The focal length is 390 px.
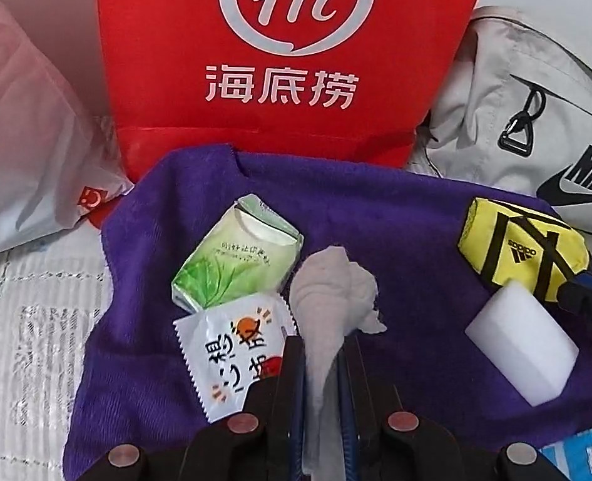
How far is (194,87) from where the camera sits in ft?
0.72

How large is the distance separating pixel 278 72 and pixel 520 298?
21.9 centimetres

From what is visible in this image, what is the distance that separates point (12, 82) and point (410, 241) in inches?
11.43

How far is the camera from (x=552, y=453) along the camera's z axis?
18.7 cm

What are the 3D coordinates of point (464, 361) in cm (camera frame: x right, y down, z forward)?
(11.2, 8.1, 23.2)

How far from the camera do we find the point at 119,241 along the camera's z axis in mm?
207

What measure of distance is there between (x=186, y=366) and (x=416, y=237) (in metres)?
0.19

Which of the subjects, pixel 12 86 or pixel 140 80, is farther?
pixel 140 80

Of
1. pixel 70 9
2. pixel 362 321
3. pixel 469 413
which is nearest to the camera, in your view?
pixel 362 321

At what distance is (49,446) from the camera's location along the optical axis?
15.9cm

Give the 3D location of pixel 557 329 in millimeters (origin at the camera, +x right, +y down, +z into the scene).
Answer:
(186, 63, 222)

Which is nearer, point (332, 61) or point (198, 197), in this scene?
point (332, 61)

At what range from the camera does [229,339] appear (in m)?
0.19

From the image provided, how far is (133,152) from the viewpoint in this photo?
0.846ft

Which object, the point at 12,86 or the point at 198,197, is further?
the point at 198,197

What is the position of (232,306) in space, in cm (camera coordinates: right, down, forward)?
(-3.3, 3.3, 19.2)

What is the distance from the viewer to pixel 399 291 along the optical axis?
25.7cm

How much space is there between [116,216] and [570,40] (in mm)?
389

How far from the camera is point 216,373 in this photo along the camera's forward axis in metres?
0.18

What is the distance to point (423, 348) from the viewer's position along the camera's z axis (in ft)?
0.76

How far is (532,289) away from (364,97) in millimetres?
189

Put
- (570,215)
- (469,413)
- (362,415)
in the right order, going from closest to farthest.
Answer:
1. (362,415)
2. (469,413)
3. (570,215)

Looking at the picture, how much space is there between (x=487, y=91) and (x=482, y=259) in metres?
0.15
